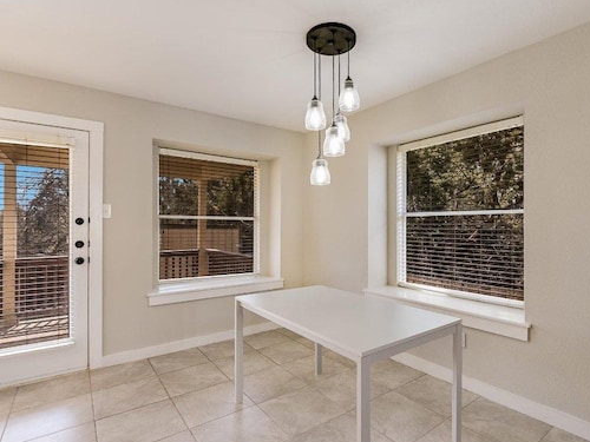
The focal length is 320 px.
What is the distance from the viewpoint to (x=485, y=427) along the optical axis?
1.88m

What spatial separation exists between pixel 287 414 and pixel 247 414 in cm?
27

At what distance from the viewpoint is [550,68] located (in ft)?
6.32

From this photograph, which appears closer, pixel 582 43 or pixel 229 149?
pixel 582 43

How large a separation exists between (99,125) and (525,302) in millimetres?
3621

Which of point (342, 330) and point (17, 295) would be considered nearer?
point (342, 330)

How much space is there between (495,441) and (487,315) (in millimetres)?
775

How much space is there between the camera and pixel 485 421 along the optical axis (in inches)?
76.2

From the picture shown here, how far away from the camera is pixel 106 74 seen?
270cm

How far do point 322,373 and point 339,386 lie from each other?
0.25 m

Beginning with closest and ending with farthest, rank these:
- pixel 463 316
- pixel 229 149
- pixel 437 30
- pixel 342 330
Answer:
pixel 342 330
pixel 437 30
pixel 463 316
pixel 229 149

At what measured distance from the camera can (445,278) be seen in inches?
109

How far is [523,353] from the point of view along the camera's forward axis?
2.02 m

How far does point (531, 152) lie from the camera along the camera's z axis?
2.03 metres

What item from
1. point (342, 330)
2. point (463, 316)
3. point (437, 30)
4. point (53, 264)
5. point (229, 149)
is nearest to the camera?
point (342, 330)

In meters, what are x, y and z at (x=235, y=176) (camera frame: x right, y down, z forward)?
(-0.70, -0.53, 4.02)

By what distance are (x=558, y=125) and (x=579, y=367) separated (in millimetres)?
1459

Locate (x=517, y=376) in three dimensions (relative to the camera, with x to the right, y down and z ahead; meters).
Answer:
(1.50, 1.05, 2.04)

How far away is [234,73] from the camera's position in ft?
8.47

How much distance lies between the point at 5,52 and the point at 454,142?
3399mm

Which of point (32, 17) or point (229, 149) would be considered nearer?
point (32, 17)

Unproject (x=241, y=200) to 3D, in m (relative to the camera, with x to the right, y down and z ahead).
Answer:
(-0.64, -0.24, 4.06)

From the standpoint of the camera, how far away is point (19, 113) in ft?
8.89
